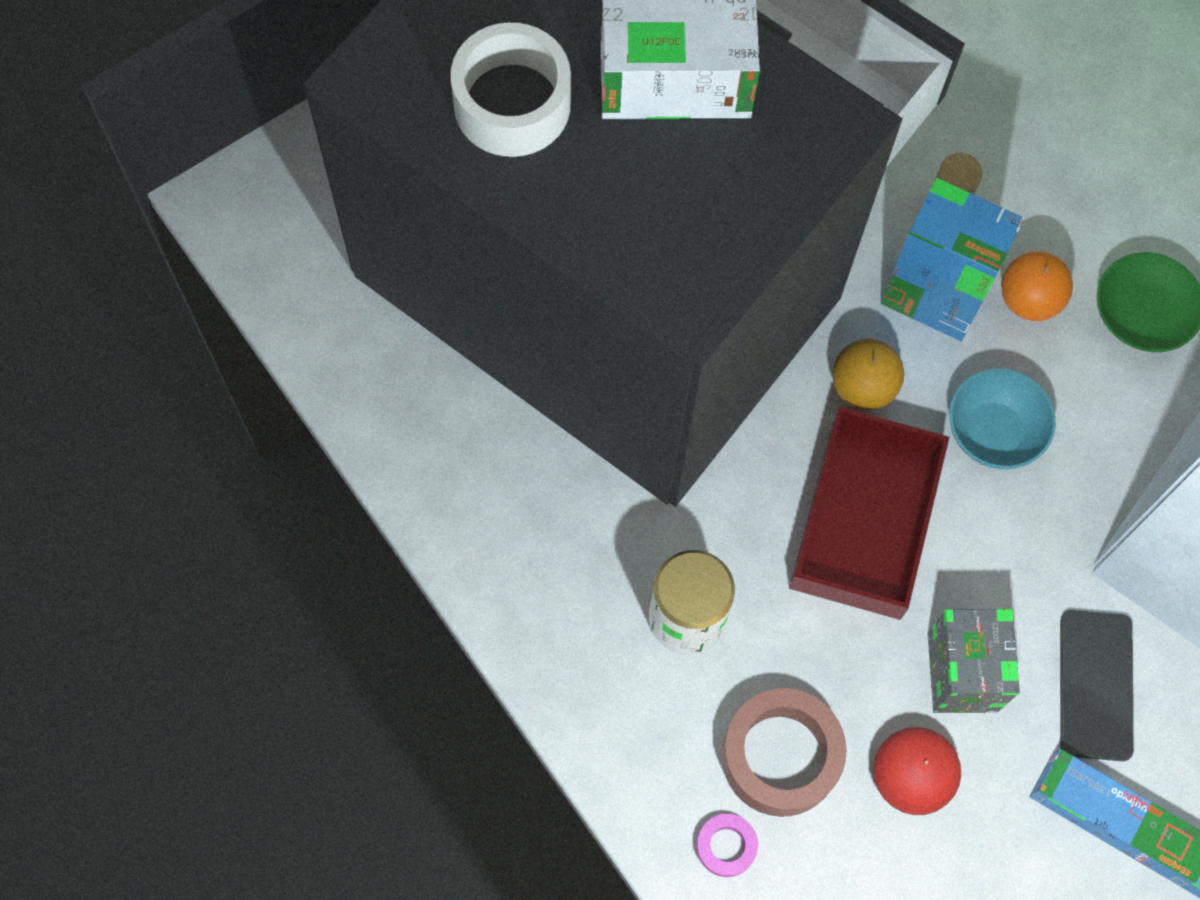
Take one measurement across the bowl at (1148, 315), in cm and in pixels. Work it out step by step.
Real span ≈ 10.4 cm
Edges: (1148, 252), (1148, 351)
Apparent span = 351 - 252 = 99 px
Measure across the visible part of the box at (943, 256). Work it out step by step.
Real span ≈ 8.9 cm
Edges: (906, 239), (993, 280)
Apparent span = √((993 - 906)² + (280 - 239)²) = 96 px
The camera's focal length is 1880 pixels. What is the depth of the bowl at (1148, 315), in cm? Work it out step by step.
Depth = focal length × real span / apparent span = 1880 × 10.4 / 99 = 197.5 cm
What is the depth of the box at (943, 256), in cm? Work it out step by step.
Depth = focal length × real span / apparent span = 1880 × 8.9 / 96 = 174.3 cm
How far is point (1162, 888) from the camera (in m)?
1.731
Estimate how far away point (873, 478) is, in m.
1.853
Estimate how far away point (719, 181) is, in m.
1.544
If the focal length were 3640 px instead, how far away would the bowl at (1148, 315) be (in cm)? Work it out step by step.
Depth = focal length × real span / apparent span = 3640 × 10.4 / 99 = 382.4 cm
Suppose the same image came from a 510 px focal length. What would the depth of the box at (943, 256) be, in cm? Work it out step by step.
Depth = focal length × real span / apparent span = 510 × 8.9 / 96 = 47.3 cm
